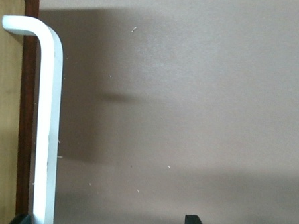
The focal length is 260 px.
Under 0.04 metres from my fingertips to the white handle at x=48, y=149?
no

